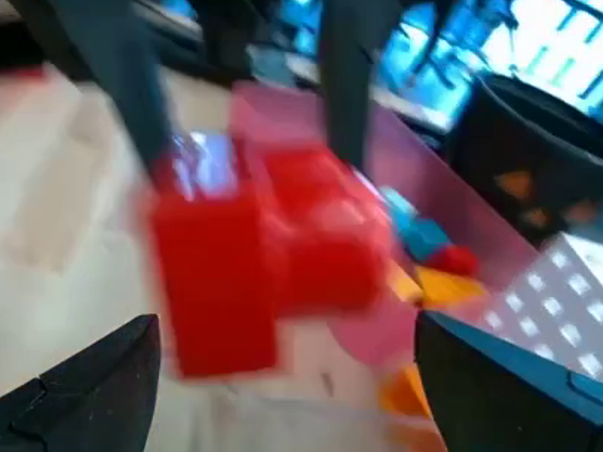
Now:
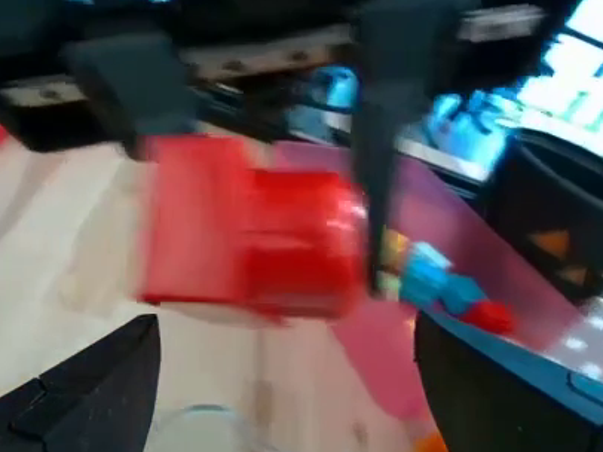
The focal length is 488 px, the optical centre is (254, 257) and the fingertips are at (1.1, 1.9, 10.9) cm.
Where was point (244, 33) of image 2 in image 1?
out of view
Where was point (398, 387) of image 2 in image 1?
[366, 335]
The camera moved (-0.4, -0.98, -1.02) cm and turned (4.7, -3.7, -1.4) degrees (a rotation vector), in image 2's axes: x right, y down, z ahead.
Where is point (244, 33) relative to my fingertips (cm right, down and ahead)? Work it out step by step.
Same point in image 1: out of view, so can't triangulate
Estimated depth ≈ 15.0 cm
Right of the camera = (x − centre x) × depth / focal length = (244 − 254) × 15.0 / 488 = -0.3 cm
Down from the camera = (y − centre y) × depth / focal length = (33 − 257) × 15.0 / 488 = -6.9 cm
Offset = (right, down, depth) − fingertips = (-0.3, -6.9, 15.0) − (1.1, 1.9, 10.9) = (-1.4, -8.8, 4.1) cm
If I closed now, would that point be between the fingertips? no
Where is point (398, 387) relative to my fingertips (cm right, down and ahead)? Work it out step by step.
Same point in image 1: (366, 335)
Lens distortion: small, but there's too little parallax to triangulate reliably
Estimated depth ≈ 32.7 cm
Right of the camera ≈ 9.8 cm
Down from the camera ≈ 8.7 cm
Offset = (right, down, depth) − fingertips = (9.8, 8.7, 32.7) − (1.1, 1.9, 10.9) = (8.7, 6.8, 21.8) cm
If I closed now, would that point be between the fingertips? no
